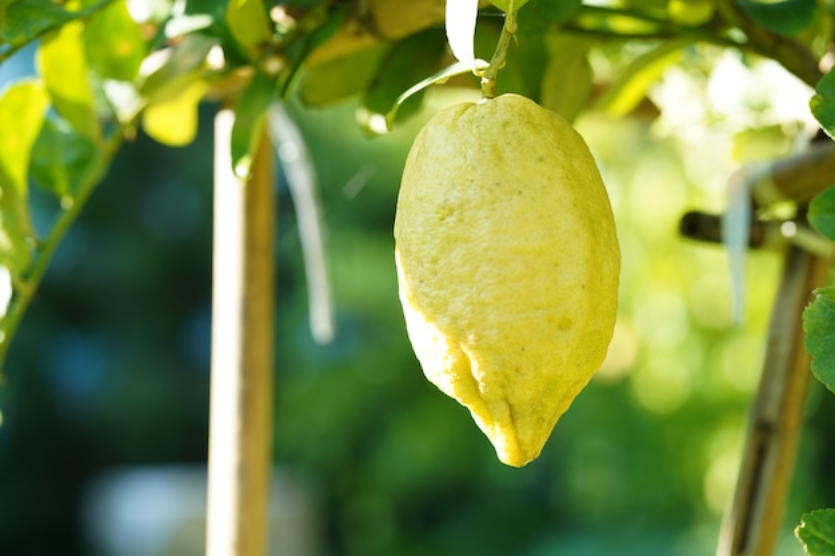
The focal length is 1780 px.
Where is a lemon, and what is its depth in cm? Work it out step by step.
Pixel: (507, 266)
Edges: (491, 100), (523, 463)
Size in pixels = sqrt((523 - 491)^2 + (463 - 100)^2) = 364 px
True size ≈ 12.0 cm
Distance from the camera = focal length * true size / size in pixels = 1780 * 12.0 / 364 = 58.7 cm
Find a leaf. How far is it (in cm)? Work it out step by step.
Pixel: (68, 78)
Edges: (58, 31), (86, 136)
Size in pixels = sqrt((86 - 58)^2 + (136 - 31)^2) = 109 px
True size ≈ 5.1 cm
Distance from the camera = focal length * true size / size in pixels = 1780 * 5.1 / 109 = 83.3 cm
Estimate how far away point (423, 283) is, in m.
0.591
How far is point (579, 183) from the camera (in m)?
0.588
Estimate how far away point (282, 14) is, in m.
0.780
